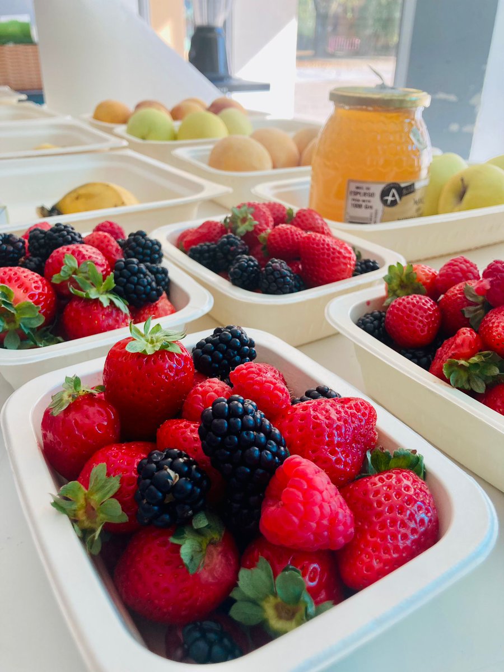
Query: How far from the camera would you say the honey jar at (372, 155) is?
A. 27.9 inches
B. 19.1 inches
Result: A
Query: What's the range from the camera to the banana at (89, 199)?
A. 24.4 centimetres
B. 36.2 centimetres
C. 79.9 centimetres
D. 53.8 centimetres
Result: C
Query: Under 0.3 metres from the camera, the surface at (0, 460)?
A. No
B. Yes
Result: A
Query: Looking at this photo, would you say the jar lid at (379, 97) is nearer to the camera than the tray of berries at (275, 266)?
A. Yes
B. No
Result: B
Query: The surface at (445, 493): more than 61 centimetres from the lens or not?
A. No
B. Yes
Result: A
